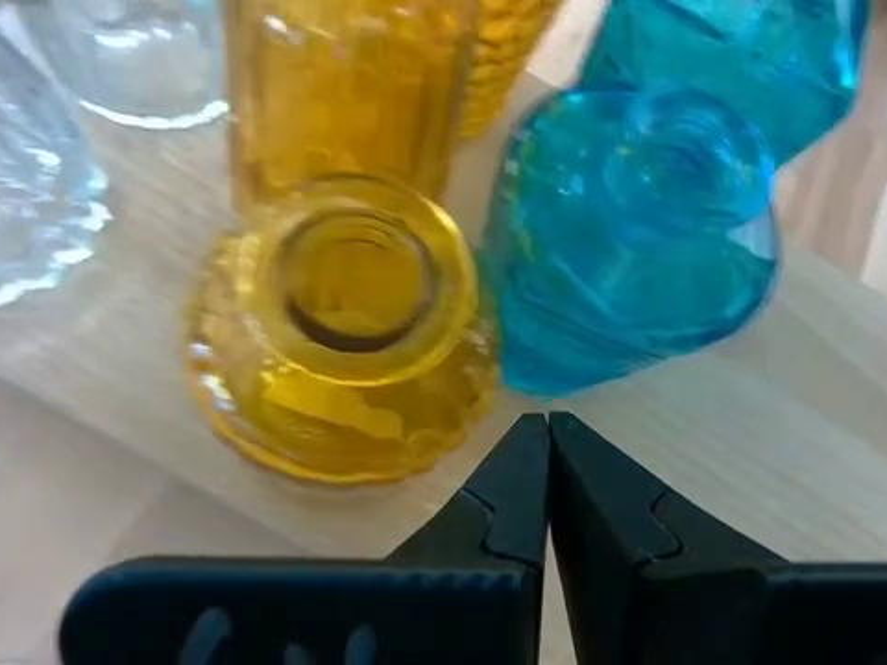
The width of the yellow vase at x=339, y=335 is 52 millimetres.
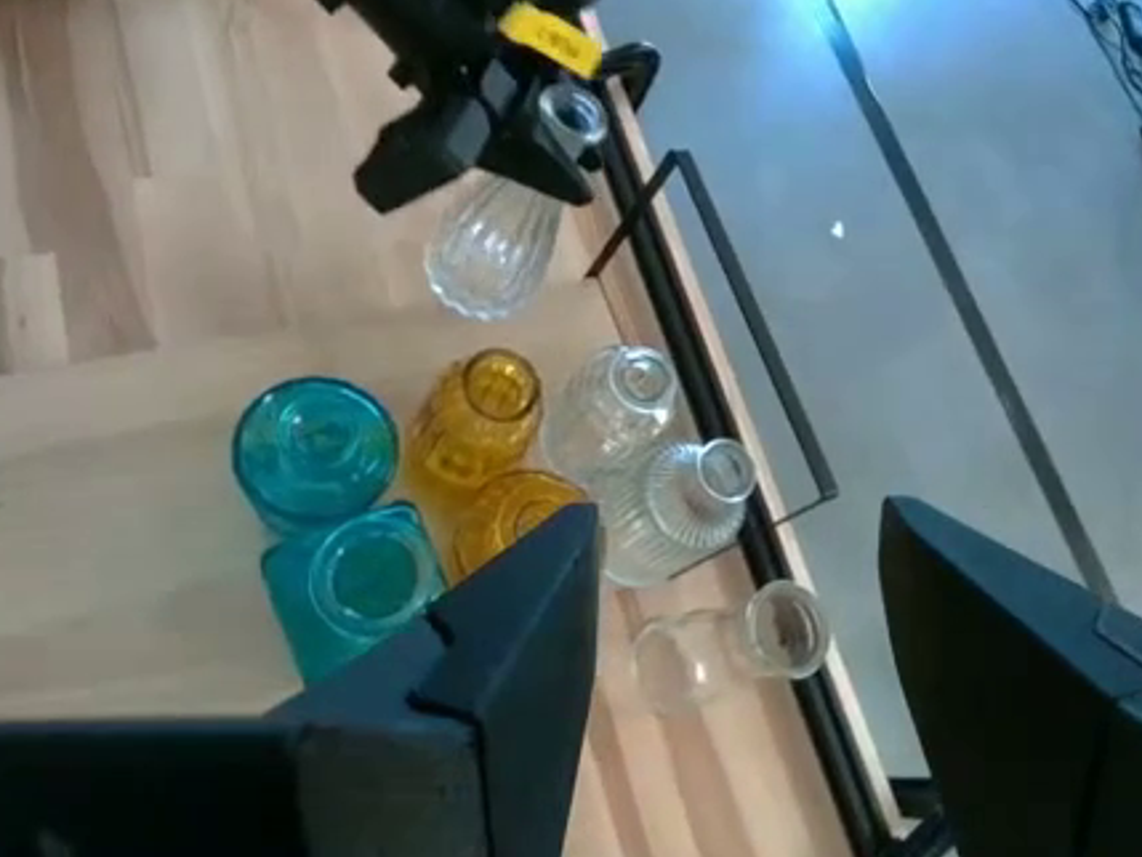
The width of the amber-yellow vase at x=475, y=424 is 53 millimetres.
